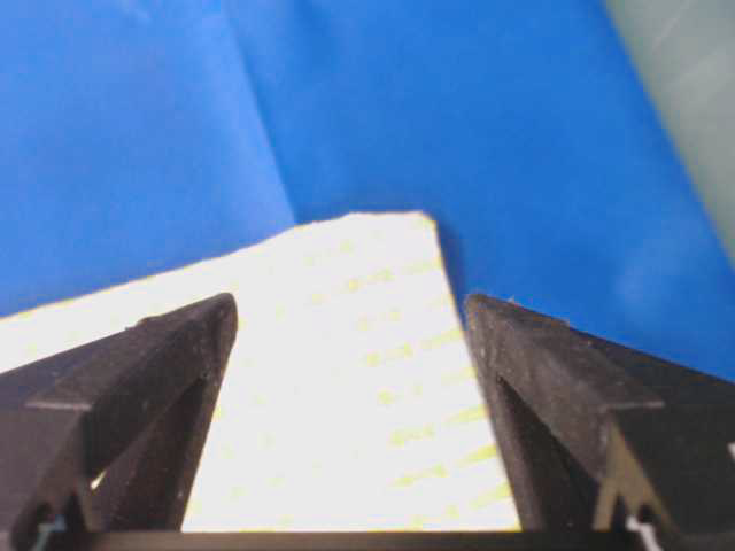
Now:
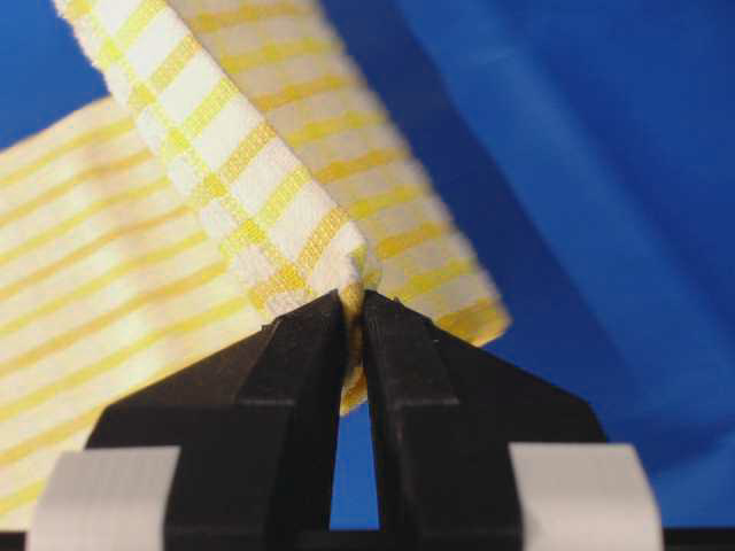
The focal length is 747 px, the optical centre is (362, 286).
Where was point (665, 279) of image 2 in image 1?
out of view
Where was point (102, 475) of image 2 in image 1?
out of view
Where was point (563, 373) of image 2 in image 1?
out of view
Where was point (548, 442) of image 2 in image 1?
out of view
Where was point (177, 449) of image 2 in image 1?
out of view
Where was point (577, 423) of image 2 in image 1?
on the gripper
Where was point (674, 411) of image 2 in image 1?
out of view
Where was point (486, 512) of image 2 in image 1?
on the gripper
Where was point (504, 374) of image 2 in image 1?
on the gripper
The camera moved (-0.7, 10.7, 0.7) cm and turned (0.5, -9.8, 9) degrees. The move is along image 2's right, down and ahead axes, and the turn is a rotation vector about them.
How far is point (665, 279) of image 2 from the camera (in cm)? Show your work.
Match in image 1: out of view, so can't triangulate
Depth ≈ 22.1 cm
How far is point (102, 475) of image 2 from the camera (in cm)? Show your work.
Match in image 1: out of view, so can't triangulate
Depth ≈ 7.2 cm
